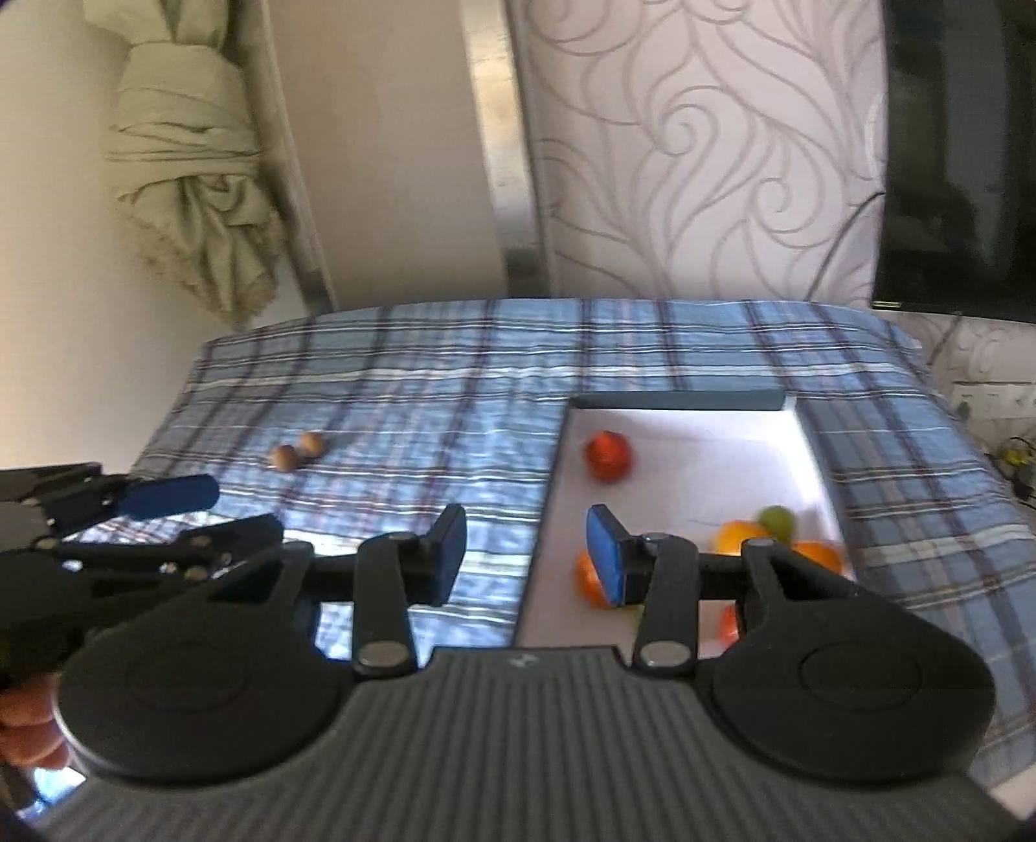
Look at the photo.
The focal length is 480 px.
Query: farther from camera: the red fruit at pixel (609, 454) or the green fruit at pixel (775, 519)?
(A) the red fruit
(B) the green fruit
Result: A
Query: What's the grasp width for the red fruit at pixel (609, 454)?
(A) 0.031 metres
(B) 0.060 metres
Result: A
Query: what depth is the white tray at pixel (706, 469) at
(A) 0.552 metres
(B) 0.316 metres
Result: B
